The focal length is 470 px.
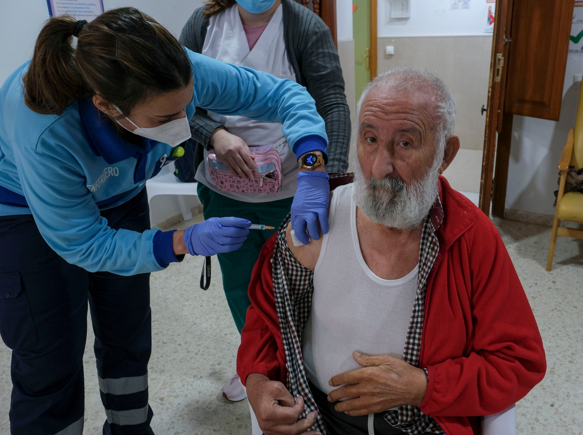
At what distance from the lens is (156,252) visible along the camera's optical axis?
1.16 m

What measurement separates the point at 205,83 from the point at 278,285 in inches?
23.4

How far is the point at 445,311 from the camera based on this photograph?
105 cm

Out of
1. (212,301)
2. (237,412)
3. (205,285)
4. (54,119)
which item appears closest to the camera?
(54,119)

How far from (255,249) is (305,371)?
1.94ft

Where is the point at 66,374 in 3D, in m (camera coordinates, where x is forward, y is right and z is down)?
(1.30, -0.62, 0.43)

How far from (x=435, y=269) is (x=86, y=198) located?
0.83 meters

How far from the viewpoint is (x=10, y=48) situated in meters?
2.51

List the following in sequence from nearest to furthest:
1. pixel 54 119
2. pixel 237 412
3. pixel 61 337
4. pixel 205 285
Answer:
pixel 54 119, pixel 61 337, pixel 205 285, pixel 237 412

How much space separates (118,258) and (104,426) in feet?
2.69

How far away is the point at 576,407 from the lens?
182 centimetres

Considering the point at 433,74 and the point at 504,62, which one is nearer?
the point at 433,74

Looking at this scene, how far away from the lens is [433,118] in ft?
3.41

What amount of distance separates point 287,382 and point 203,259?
118 cm

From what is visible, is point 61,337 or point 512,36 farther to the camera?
point 512,36

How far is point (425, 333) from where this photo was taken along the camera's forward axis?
1.06 meters

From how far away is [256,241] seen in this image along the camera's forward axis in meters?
1.69

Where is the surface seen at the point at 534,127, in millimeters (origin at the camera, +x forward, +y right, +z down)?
(3199, 1655, -614)

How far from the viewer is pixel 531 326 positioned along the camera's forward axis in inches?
40.7

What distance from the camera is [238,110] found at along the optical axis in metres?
1.46

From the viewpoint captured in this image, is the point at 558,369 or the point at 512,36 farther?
the point at 512,36

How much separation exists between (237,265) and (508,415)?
100cm

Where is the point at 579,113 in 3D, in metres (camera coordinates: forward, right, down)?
(2.75, 1.69, -0.61)
